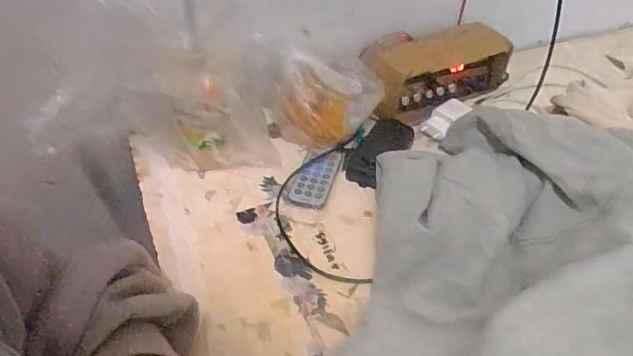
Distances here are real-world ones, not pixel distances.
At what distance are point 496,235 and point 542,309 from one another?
97 mm

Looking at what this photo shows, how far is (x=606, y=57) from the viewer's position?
71.2 cm

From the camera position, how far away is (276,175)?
0.52 metres

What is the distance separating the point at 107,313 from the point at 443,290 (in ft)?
0.82

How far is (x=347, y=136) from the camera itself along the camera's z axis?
535 millimetres

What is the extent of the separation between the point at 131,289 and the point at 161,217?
0.15m

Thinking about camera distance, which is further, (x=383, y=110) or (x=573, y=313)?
(x=383, y=110)

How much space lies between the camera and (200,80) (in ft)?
1.35

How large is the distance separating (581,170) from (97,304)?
0.41 meters

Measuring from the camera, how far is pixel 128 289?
1.056 feet

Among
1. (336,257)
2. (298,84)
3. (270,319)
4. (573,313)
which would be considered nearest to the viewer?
(573,313)

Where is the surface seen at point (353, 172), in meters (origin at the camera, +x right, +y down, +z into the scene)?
(0.040, -0.006, 0.513)

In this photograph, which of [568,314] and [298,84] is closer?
[568,314]

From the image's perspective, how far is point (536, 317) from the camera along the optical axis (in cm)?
30.8

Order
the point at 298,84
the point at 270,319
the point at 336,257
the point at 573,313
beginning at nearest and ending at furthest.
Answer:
1. the point at 573,313
2. the point at 270,319
3. the point at 336,257
4. the point at 298,84

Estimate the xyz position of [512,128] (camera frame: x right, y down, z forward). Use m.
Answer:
(0.197, -0.050, 0.478)

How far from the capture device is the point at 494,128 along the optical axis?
0.49m

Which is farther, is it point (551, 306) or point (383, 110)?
point (383, 110)

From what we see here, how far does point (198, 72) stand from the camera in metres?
0.41

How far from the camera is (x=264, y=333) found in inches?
15.12

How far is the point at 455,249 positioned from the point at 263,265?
0.554 feet

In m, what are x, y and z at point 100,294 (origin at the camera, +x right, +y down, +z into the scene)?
(-0.139, 0.075, 0.307)

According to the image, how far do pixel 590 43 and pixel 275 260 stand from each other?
63.0 cm
